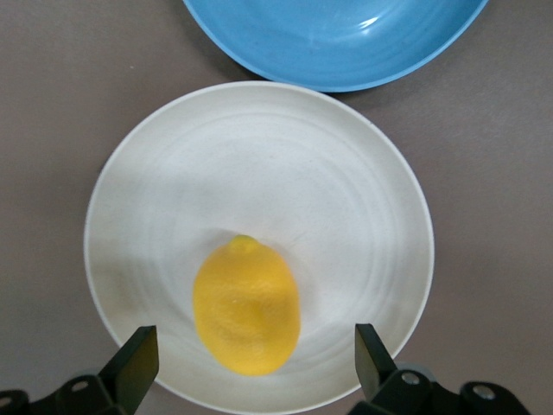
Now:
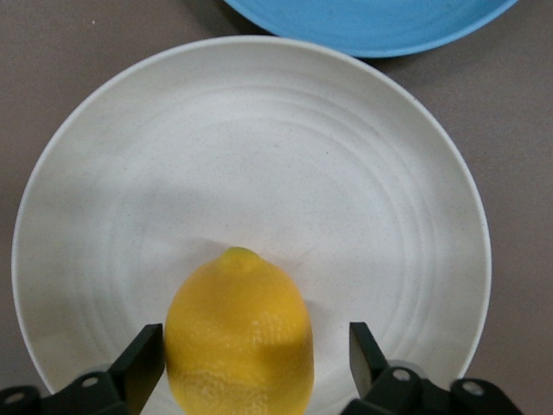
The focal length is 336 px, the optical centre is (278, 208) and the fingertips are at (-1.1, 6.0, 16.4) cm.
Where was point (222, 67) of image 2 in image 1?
[228, 102]
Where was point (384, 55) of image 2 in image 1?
[349, 89]
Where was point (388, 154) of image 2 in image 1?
[358, 161]
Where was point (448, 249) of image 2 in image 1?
[406, 234]
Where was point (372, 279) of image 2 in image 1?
[349, 258]
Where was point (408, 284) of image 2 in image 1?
[376, 261]
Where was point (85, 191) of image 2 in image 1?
[132, 194]
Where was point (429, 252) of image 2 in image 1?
[392, 237]
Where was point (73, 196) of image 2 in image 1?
[123, 199]
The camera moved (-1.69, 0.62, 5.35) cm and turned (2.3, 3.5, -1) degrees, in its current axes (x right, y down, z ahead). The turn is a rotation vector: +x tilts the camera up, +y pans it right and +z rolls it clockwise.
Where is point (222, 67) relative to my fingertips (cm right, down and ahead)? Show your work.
Match in image 1: (228, 102)
Lens distortion: small
Without the rotation = (228, 102) rotated by (-2.3, -3.5, 1) degrees = (209, 115)
Parallax in y = 115 - 67 = 48 px
Pixels from centre = 115 - 208 = -93 px
Depth = (focal length * move down - pixels from centre * move ahead) / parallax = (336 * 0.62 - (-93) * 5.35) / 48 = (208.32 - (-497.55)) / 48 = 705.87 / 48 = 14.7 cm
Right of the camera = (x - centre x) * depth / focal length = (222 - 278) * 14.7 / 336 = -2.4 cm
Down from the camera = (y - centre y) * depth / focal length = (67 - 208) * 14.7 / 336 = -6.2 cm
Offset = (right, down, depth) - fingertips = (-2.4, -6.2, 14.7) - (-1.1, 6.0, 16.4) = (-1.3, -12.2, -1.7) cm
Would closing now pinch that exact spot? no
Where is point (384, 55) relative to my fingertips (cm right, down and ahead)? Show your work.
Match in image 1: (349, 89)
Lens distortion: small
Without the rotation = (349, 89) rotated by (-2.3, -3.5, 1) degrees = (329, 106)
Parallax in x = 329 - 384 = -55 px
Pixels from centre = 329 - 278 = 51 px
Depth = (focal length * move right - pixels from centre * move ahead) / parallax = (336 * (-1.69) - 51 * 5.35) / (-55) = (-567.84 - 272.85) / (-55) = -840.69 / (-55) = 15.3 cm
Right of the camera = (x - centre x) * depth / focal length = (384 - 278) * 15.3 / 336 = 4.8 cm
Down from the camera = (y - centre y) * depth / focal length = (55 - 208) * 15.3 / 336 = -7.0 cm
Offset = (right, down, depth) - fingertips = (4.8, -7.0, 15.3) - (-1.1, 6.0, 16.4) = (5.9, -13.0, -1.1) cm
Would closing now pinch that exact spot? no
